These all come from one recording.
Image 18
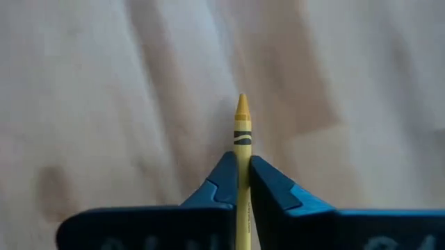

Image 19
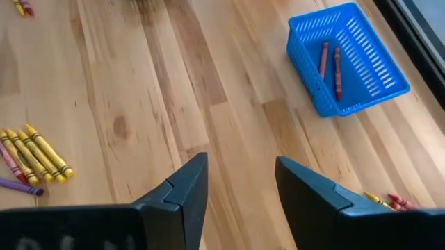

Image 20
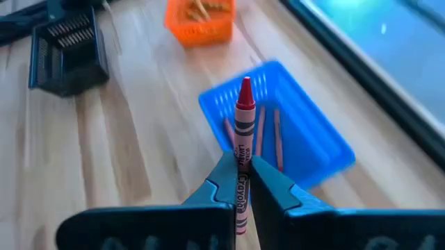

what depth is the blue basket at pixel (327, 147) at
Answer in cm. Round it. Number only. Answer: 25
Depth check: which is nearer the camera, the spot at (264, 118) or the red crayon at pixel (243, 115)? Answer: red crayon at pixel (243, 115)
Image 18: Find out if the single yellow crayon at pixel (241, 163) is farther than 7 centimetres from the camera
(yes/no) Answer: yes
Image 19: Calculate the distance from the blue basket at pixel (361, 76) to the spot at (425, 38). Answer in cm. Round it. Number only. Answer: 14
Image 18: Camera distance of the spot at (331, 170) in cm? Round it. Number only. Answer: 12
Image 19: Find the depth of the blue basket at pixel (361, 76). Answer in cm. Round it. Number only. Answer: 35
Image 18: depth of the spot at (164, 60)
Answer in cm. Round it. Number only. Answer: 12
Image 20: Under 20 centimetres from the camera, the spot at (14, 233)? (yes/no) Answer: no
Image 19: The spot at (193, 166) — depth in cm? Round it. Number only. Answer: 9
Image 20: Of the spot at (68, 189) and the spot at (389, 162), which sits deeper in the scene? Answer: spot at (68, 189)
